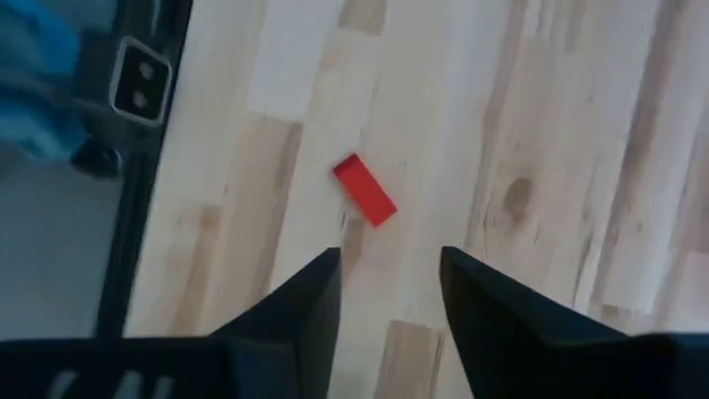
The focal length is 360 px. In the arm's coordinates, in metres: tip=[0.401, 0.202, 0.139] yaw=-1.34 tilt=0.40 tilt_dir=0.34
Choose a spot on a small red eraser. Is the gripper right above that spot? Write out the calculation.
Small red eraser: pixel (374, 204)
Going straight down, the gripper lands at: (386, 234)
Offset right in the image: about -0.008 m
Offset up in the image: about 0.020 m
Image right, in the arm's axes = (cos(yaw), sin(yaw)) = (cos(-1.34), sin(-1.34)) = (0.229, -0.973)
Image up, in the arm's axes = (-sin(yaw), cos(yaw)) = (0.973, 0.229)
Move = offset right * image right + offset up * image up = -0.008 * (0.229, -0.973) + 0.020 * (0.973, 0.229) = (0.018, 0.012) m
Goal = tip + move = (0.401, 0.202) + (0.018, 0.012) = (0.419, 0.214) m
Distance to move = sqrt(0.018^2 + 0.012^2) = 0.022 m
Lined up (within 0.02 m)? 0.022 >= 0.02, so no
